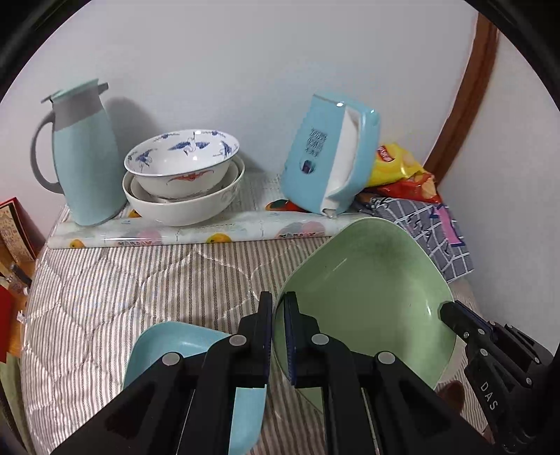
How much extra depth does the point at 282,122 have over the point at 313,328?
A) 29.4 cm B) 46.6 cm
A

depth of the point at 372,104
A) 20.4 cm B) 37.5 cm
B

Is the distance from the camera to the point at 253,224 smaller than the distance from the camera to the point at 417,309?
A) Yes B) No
B

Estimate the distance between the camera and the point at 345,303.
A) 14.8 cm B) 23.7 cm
A

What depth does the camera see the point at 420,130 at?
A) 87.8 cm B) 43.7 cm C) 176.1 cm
B

